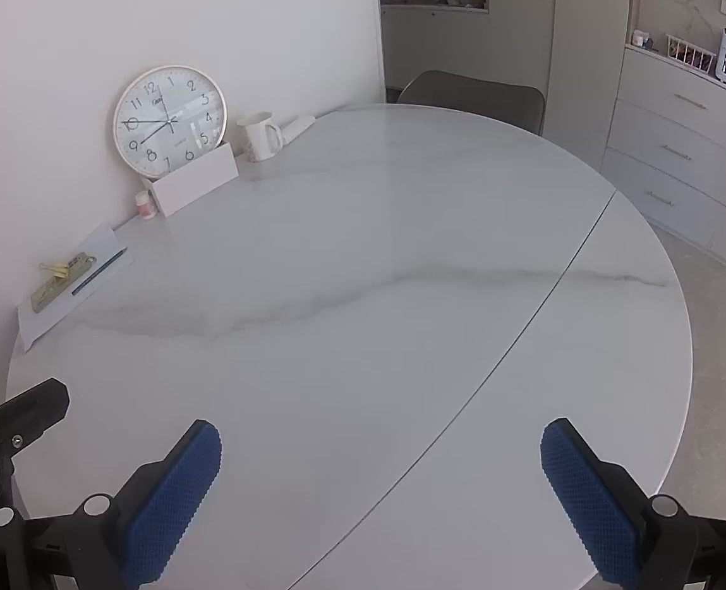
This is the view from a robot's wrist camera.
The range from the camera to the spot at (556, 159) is 0.772m.
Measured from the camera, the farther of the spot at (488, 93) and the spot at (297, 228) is the spot at (488, 93).
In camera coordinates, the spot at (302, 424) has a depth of 0.396m.
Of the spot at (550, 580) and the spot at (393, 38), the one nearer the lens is the spot at (550, 580).
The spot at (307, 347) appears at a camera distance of 0.470m.
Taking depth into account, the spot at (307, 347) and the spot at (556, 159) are 0.699m apart.
